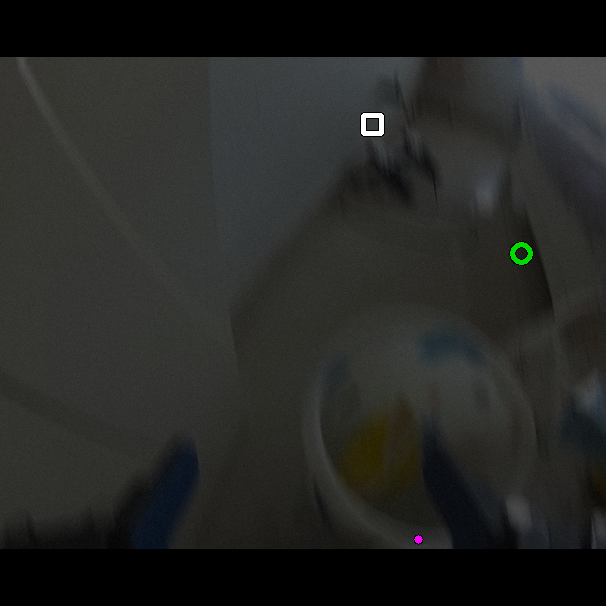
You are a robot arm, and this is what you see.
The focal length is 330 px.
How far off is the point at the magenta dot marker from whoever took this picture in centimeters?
14.9
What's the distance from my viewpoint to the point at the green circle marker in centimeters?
95.1
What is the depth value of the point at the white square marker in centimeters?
109.1
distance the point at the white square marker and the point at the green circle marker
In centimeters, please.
69.5
